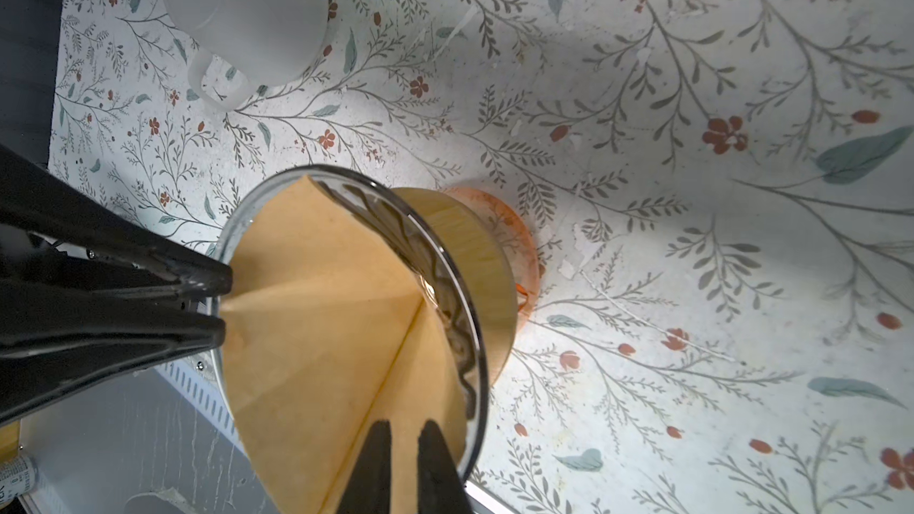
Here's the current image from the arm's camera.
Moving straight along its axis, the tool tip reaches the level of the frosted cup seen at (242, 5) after 21.1 centimeters.
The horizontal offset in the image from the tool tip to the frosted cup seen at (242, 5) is 10.2 centimeters left.
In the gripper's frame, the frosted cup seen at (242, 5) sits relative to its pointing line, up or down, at 10.7 centimeters up.
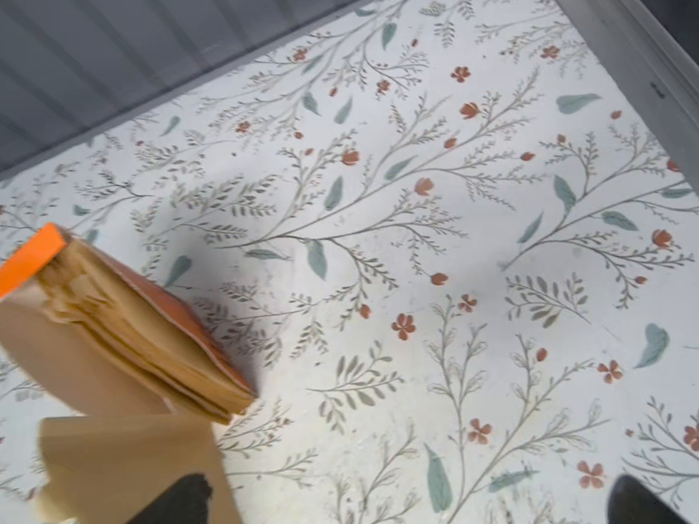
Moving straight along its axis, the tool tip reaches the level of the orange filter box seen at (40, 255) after 14.8 centimeters.
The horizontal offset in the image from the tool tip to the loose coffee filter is 15.0 centimeters left.
